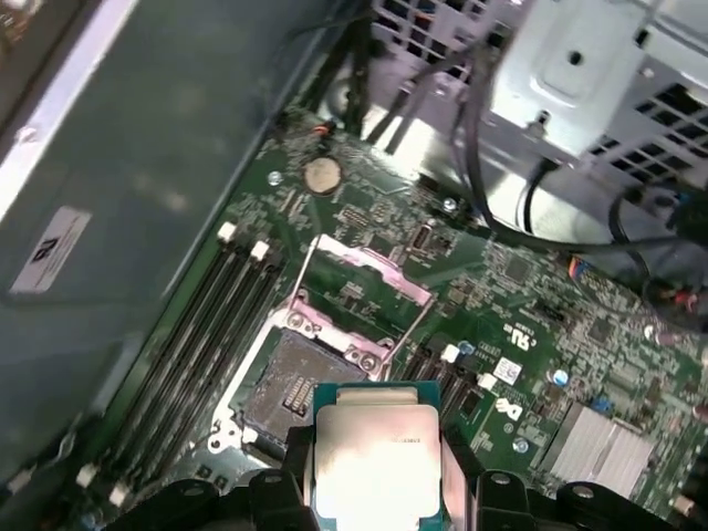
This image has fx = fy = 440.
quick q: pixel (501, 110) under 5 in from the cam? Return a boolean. False
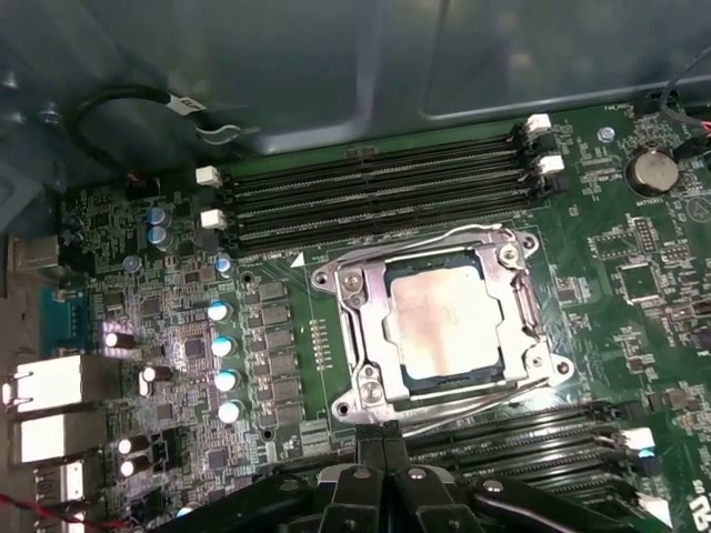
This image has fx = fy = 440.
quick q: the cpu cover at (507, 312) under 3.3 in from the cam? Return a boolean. False
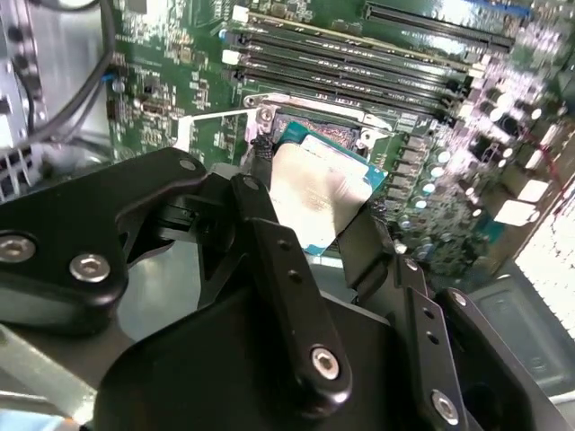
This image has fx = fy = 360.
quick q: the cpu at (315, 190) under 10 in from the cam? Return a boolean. True
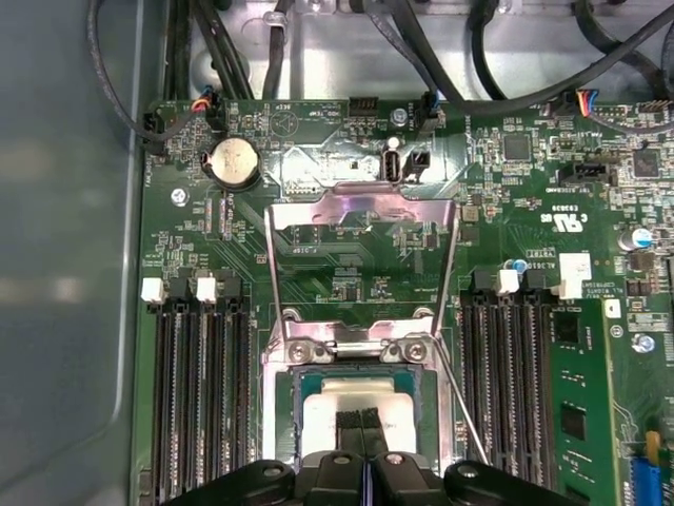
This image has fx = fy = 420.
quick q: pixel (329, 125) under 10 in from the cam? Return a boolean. True
